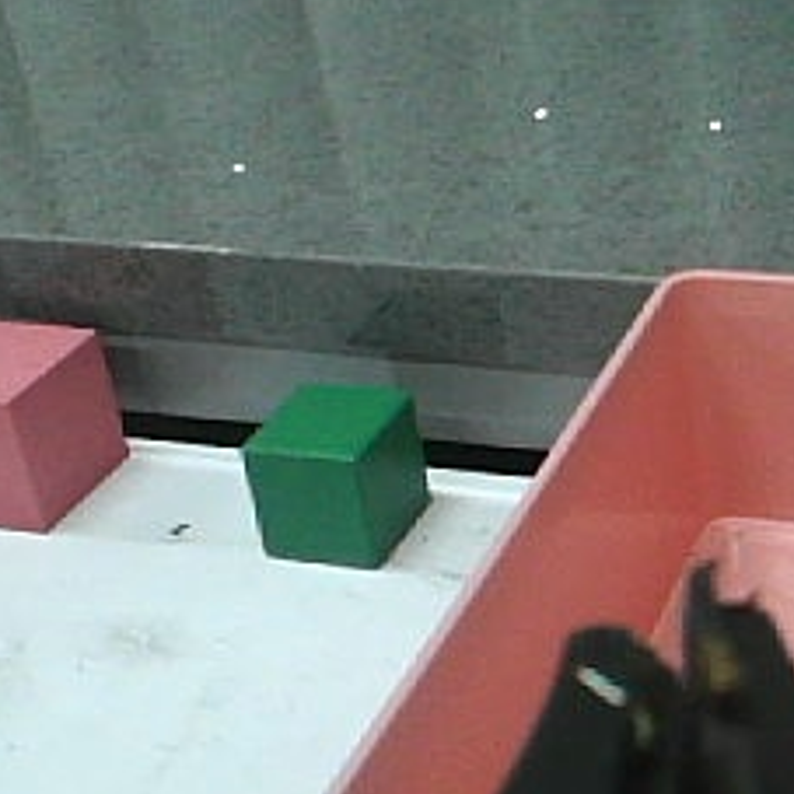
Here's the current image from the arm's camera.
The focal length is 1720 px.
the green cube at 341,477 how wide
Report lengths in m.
~0.066 meters
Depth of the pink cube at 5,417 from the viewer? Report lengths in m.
~0.661 meters
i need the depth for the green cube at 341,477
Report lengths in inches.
~24.6 inches
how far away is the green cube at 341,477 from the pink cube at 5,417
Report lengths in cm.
~14.0 centimeters
